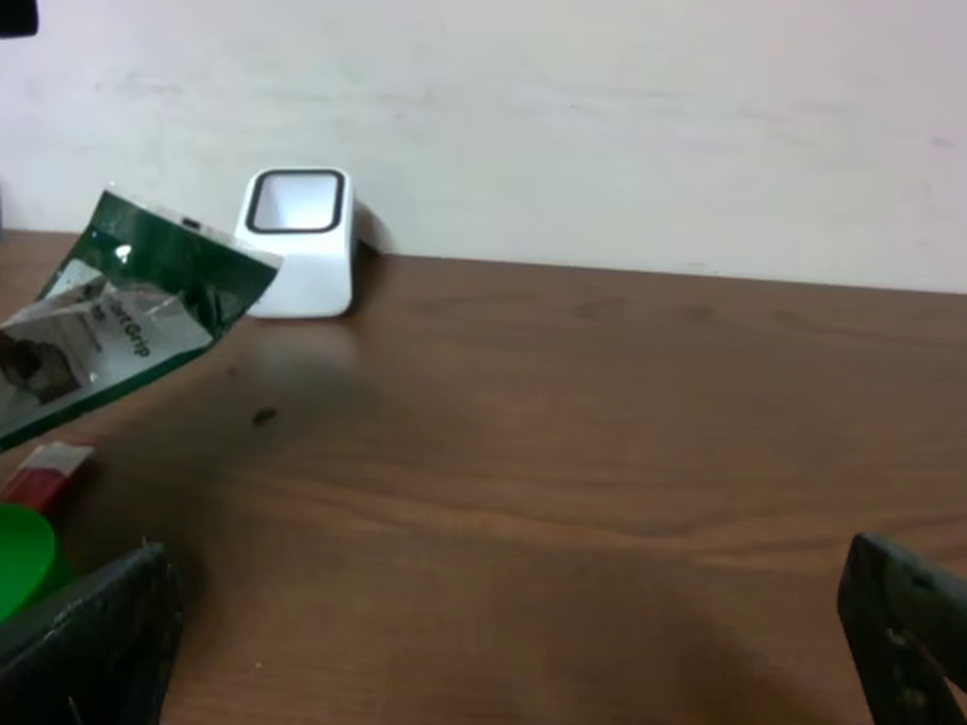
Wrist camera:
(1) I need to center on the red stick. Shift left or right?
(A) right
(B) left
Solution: (B) left
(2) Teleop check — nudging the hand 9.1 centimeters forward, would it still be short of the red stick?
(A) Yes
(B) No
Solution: (A) Yes
